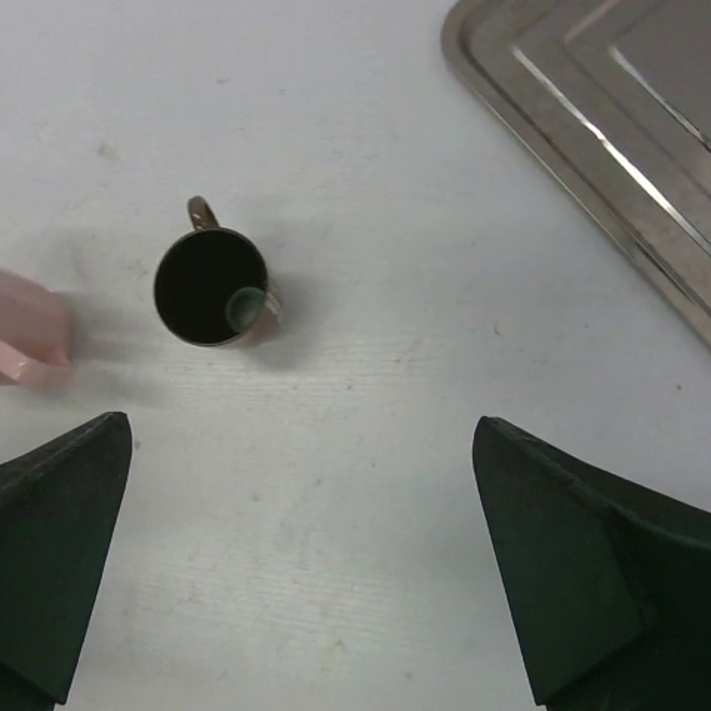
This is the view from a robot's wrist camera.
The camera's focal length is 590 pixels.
Prompt: How far do I need to slide sideways to line up with the metal tray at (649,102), in meters? Just the number. Use signs: + is right.
Response: 0.218

Prompt: Which way is the dark brown mug from the fingertips, left or right, and how far, in meters? Just the number. Positive means right.
Response: -0.059

Prompt: fingertips to the metal tray, forward component along the gripper's pointing direction only, in meters? Just the number.
Response: 0.278

Prompt: With 0.3 meters more along my pointing direction, would I still be short of the dark brown mug?
Response: No.

